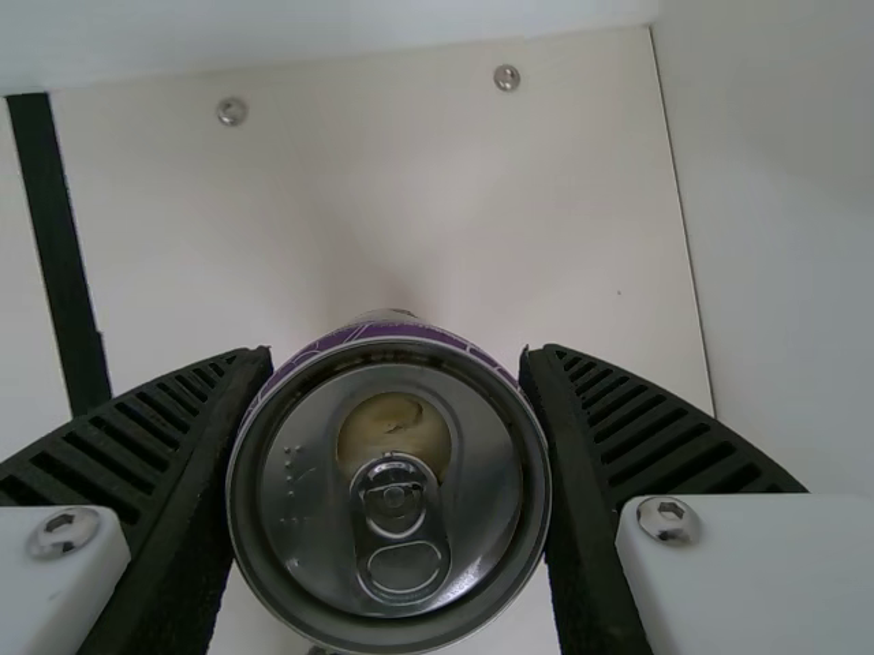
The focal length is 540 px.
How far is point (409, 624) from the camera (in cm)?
9.0
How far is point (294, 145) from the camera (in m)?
0.26
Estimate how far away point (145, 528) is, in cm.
7.0
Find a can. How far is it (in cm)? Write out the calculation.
Pixel: (389, 487)
Edge pixels: (242, 570), (532, 409)
Span in pixels = sqrt((532 - 242)^2 + (570 - 409)^2) = 332 px
Actual span: about 5.5 cm
Depth = focal length * actual span / span in pixels = 540 * 5.5 / 332 = 8.9 cm
